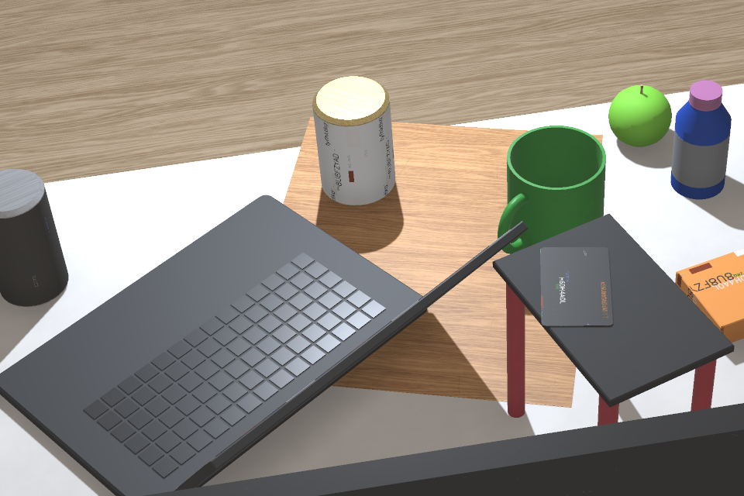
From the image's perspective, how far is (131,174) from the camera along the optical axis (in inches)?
65.91

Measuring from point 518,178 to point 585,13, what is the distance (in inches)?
67.93

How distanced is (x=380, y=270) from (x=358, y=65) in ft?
5.207

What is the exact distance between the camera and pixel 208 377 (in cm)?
144.9

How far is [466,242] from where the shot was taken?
1570mm

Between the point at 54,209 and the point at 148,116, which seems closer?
the point at 54,209

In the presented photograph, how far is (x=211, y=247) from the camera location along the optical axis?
5.151ft

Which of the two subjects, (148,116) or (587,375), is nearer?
(587,375)

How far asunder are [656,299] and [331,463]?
12.43 inches

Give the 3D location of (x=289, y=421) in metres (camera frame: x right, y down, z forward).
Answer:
(-0.072, 0.150, 1.423)

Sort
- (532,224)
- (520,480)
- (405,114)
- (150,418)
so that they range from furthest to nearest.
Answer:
(405,114), (532,224), (150,418), (520,480)

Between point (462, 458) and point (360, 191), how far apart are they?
2.127 feet

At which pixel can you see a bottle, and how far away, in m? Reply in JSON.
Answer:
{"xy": [700, 142], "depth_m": 1.544}

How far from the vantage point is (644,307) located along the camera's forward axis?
1.256 meters

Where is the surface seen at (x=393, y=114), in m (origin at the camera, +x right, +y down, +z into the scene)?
(0.039, -0.242, 2.966)

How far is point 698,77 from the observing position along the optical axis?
298.6cm

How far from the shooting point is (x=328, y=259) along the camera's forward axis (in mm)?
1548

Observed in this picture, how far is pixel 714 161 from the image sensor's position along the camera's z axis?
61.46 inches
